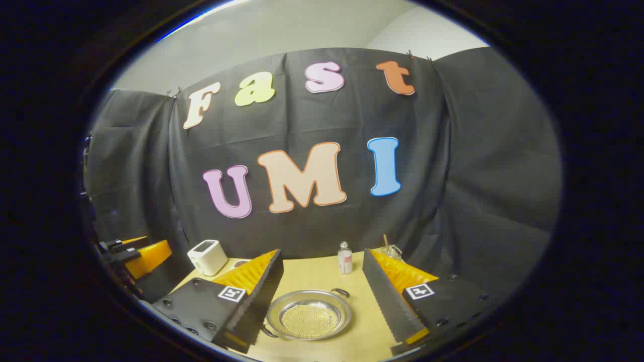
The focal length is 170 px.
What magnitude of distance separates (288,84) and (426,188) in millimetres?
944

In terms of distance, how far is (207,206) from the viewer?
71.4 centimetres

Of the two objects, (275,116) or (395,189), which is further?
(395,189)

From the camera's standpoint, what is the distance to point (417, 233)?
0.80 m

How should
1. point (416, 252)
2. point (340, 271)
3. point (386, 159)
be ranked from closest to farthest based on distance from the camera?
1. point (340, 271)
2. point (386, 159)
3. point (416, 252)

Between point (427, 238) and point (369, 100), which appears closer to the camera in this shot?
point (369, 100)

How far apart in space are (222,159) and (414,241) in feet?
3.85

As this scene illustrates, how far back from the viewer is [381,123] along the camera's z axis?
0.67 metres

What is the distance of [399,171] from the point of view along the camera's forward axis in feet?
2.37

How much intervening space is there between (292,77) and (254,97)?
21.4 cm

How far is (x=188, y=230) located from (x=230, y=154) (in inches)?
25.59

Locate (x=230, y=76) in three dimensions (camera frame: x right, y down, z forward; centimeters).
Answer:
(-51.0, -68.5, 57.7)

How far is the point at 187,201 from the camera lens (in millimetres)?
701

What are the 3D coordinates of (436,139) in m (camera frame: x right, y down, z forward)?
(0.615, -0.284, 0.681)

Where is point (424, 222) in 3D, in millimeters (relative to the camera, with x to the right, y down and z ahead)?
(604, 254, 792)

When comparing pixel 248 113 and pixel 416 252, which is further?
pixel 416 252

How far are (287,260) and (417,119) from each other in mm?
1113

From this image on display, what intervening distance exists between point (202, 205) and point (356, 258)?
89.8cm

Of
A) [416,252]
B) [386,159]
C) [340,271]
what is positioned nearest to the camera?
[340,271]

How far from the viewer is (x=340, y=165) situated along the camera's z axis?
2.302 feet

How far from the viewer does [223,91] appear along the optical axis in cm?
59.4

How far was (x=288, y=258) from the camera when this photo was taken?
2.629ft

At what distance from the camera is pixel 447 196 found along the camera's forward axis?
0.74 meters
